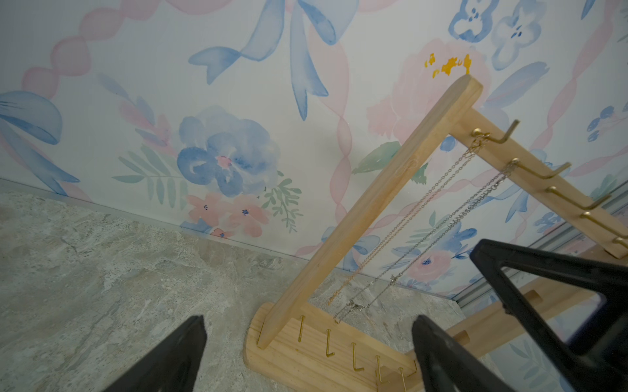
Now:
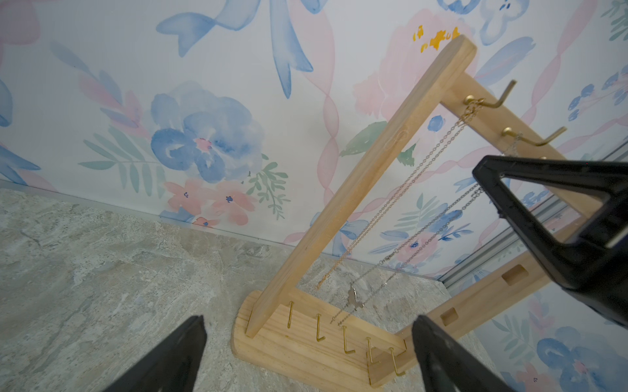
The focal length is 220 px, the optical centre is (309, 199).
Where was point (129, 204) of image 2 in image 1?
[154, 214]
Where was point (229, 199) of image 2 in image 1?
[245, 212]
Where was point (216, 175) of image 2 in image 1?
[234, 190]
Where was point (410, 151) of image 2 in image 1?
[423, 169]
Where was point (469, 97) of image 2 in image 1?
[476, 130]
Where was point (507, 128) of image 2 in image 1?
[516, 159]
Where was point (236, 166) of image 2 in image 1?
[253, 182]
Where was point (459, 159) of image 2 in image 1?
[472, 178]
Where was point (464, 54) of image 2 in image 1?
[471, 92]
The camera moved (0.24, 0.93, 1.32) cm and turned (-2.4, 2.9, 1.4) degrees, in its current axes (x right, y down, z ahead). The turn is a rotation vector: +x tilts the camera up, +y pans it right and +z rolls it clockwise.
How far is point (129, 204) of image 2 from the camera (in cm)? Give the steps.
Match in image 1: (154, 214)
Lens distortion: small
Corrected for the turn = (154, 214) rotated by (2.4, -2.9, -1.4) degrees = (137, 209)
Disparity in x = 137 - 129 = 8 px, too small to triangulate
Estimated depth ≈ 35.1 cm
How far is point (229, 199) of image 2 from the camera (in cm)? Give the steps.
Match in image 1: (245, 212)
Lens distortion: small
Corrected for the turn = (245, 212) rotated by (2.4, -2.9, -1.4) degrees = (233, 205)
Disparity in y = 205 - 199 = 6 px, too small to triangulate
Estimated depth ≈ 38.7 cm
